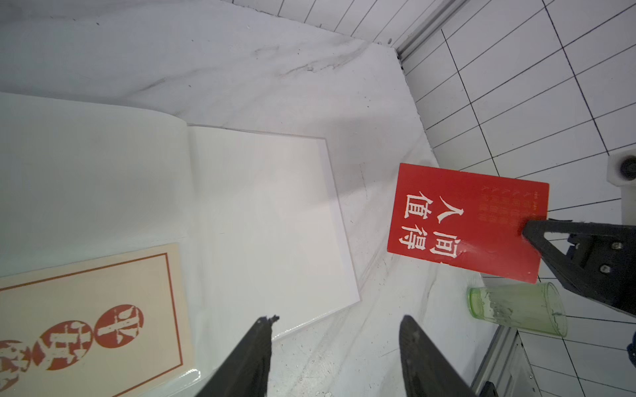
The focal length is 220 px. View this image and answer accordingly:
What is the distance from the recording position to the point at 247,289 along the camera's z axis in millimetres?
240

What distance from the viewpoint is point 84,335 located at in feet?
0.515

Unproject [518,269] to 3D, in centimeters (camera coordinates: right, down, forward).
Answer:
(17.9, 6.2, 20.9)

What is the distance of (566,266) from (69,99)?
0.466 metres

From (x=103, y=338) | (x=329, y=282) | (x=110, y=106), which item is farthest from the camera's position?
(x=329, y=282)

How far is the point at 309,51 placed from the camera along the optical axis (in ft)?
1.301

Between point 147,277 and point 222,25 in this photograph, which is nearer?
point 147,277

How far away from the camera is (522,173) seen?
0.490m

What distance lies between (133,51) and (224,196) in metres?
0.173

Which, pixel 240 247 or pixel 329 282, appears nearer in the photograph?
pixel 240 247

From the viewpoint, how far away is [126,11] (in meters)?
0.243

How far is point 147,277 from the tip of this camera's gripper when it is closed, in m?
0.172

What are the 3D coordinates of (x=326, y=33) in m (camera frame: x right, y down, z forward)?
(-0.002, -0.303, 0.435)

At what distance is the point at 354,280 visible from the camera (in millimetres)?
330

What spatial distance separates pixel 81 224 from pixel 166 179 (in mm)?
64

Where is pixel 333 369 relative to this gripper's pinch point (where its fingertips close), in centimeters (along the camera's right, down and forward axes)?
(0.7, 15.2, 18.6)

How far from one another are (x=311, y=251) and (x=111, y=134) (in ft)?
0.757

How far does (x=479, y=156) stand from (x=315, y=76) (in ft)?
1.418

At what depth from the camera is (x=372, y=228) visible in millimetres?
382

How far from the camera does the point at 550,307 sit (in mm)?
367

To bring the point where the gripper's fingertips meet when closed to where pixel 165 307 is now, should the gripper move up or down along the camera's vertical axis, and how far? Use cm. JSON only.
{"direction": "down", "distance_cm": 3.4}

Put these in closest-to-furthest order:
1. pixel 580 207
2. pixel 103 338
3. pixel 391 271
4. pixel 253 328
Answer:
pixel 253 328 → pixel 103 338 → pixel 391 271 → pixel 580 207

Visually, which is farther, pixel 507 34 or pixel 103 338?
pixel 507 34

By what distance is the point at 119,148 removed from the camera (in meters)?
0.194

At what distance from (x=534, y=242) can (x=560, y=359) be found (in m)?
0.565

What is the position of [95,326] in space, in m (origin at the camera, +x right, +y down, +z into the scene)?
(-0.168, 0.086, 0.161)

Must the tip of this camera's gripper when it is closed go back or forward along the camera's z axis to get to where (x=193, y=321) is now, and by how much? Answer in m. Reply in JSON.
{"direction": "forward", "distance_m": 0.102}
